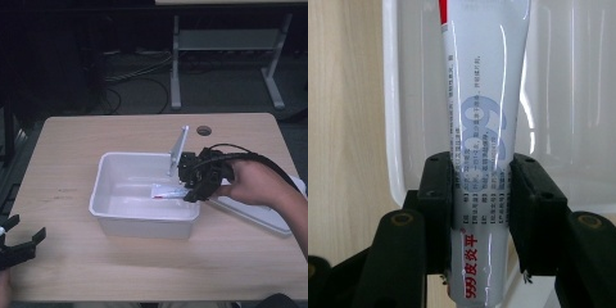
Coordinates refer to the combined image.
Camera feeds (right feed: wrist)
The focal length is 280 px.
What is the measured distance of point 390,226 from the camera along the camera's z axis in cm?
6.7

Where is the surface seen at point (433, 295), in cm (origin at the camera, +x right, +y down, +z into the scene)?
(-2.9, 14.0, 27.3)

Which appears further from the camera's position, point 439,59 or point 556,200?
point 439,59

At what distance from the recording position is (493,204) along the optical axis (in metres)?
0.094

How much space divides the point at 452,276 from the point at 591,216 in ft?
0.164

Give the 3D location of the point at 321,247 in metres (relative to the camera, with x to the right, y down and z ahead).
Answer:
(-0.133, 0.088, 0.257)

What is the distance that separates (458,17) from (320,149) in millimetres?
217

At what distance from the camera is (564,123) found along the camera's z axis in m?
0.285

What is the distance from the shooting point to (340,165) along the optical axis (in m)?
0.257

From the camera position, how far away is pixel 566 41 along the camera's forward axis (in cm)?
28.3

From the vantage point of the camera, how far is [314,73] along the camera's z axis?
251 millimetres

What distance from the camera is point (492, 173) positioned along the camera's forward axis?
93 mm

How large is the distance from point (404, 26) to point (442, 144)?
11.7 cm

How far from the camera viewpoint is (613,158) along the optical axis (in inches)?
11.54

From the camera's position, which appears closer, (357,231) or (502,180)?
(502,180)

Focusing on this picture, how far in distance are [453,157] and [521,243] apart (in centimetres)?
3.4

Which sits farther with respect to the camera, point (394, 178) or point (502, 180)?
point (394, 178)
